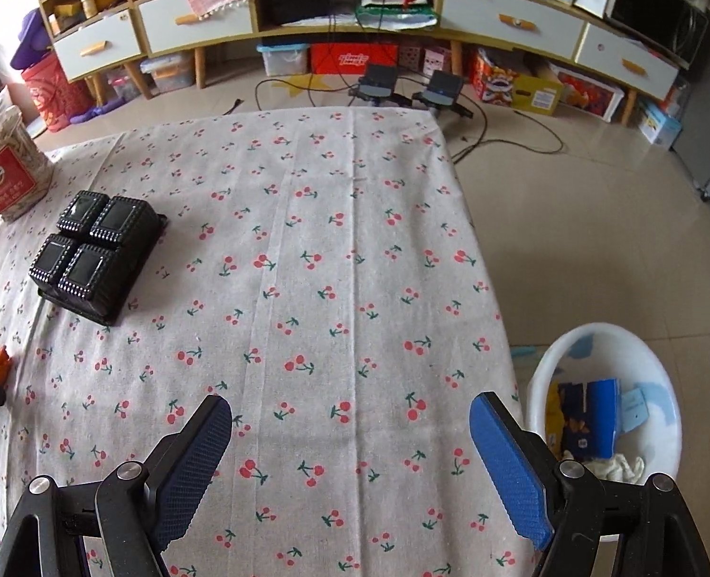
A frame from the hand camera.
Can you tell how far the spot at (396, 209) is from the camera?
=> 11.3 inches
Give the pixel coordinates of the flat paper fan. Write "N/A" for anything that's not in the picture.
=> N/A
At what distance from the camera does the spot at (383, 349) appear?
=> 8.9 inches
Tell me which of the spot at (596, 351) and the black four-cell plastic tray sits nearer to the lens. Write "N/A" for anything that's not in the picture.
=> the black four-cell plastic tray
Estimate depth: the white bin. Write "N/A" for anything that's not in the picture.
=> 10.6 inches
